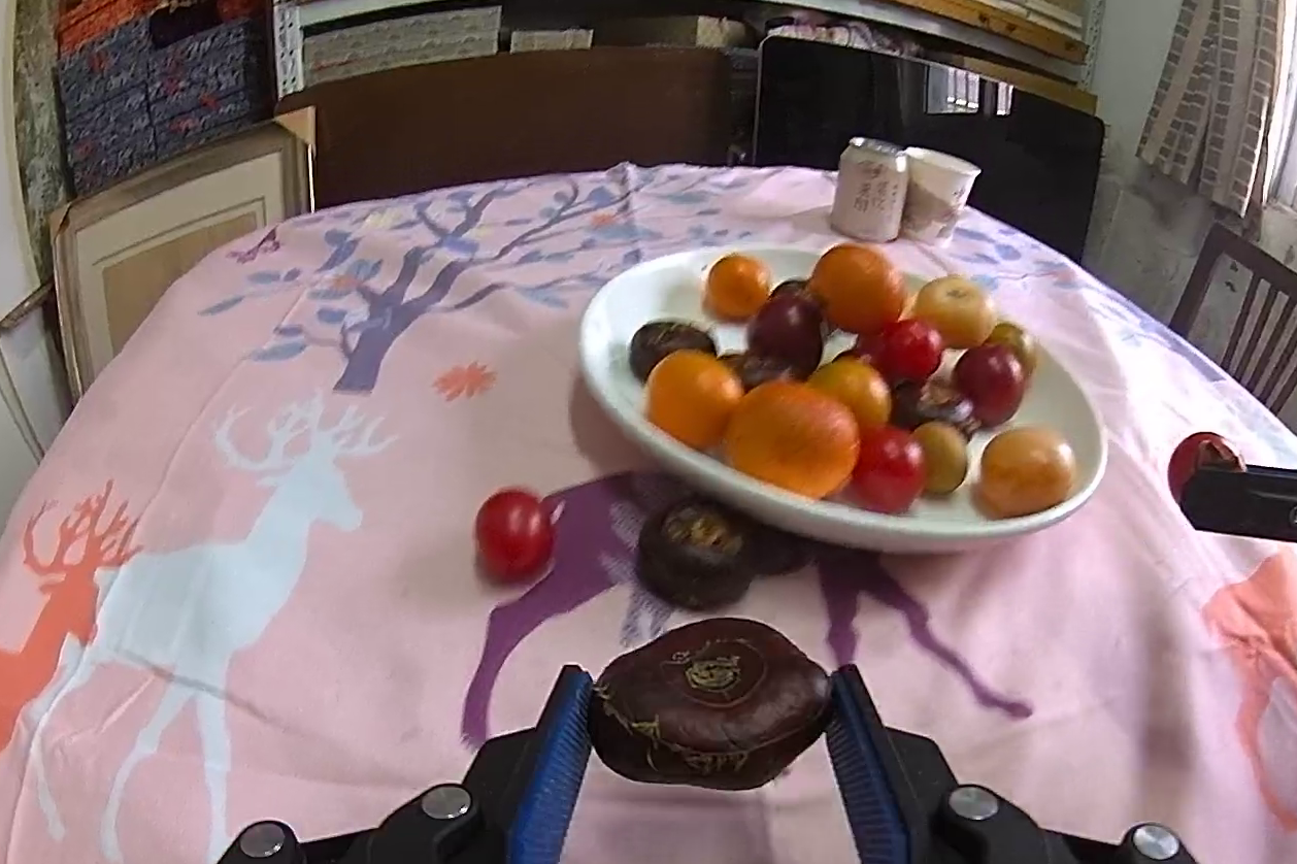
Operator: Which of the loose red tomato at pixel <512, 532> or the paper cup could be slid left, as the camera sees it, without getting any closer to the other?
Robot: the loose red tomato
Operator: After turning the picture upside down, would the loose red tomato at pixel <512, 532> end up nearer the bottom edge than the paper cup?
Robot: no
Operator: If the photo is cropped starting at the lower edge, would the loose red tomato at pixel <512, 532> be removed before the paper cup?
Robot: yes
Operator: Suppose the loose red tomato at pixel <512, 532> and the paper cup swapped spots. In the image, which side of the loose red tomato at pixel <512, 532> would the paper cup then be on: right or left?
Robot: left
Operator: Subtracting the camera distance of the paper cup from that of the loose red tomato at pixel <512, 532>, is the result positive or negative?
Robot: negative
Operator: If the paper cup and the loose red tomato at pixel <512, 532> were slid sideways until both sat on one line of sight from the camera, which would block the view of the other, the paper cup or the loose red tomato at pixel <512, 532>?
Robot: the loose red tomato
